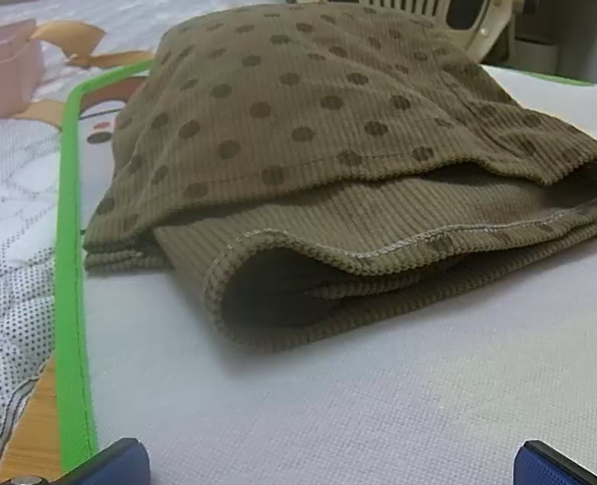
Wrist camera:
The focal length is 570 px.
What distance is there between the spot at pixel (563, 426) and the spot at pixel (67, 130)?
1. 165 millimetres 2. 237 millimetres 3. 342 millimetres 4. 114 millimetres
3.
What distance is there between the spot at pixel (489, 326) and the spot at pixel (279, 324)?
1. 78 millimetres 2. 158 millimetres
1.
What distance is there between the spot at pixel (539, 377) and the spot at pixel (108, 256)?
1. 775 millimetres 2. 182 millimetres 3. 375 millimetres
2.
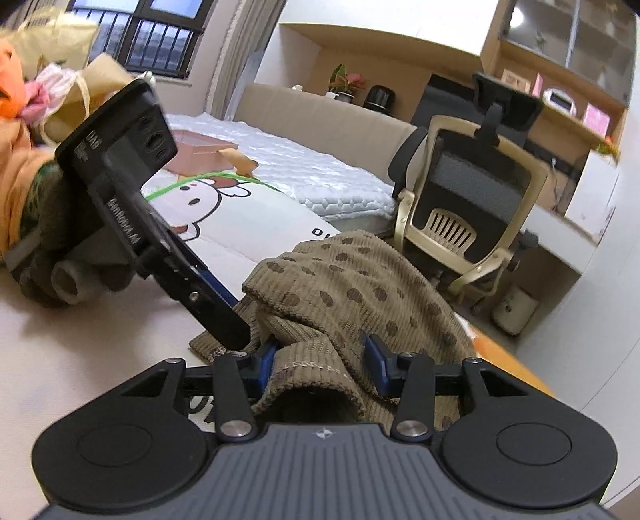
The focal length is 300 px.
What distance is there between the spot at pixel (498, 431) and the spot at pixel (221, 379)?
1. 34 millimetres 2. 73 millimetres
2.
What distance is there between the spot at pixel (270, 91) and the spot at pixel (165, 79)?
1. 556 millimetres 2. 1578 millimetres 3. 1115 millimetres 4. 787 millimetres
3.
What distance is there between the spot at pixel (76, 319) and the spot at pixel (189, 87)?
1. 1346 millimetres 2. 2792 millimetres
2.
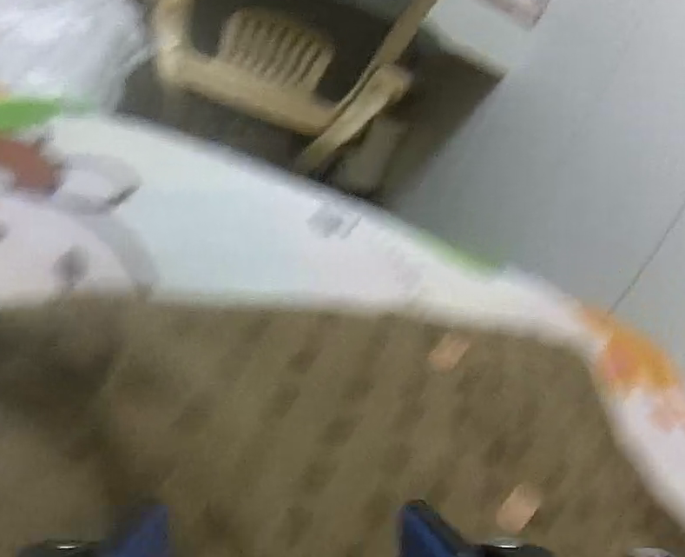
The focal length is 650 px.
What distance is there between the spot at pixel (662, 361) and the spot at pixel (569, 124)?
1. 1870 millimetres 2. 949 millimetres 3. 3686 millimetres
2.
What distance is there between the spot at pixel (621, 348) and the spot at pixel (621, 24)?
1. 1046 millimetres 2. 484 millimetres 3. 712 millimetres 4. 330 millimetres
1.
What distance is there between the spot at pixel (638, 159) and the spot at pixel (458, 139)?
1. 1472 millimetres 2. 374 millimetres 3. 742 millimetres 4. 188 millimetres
3.
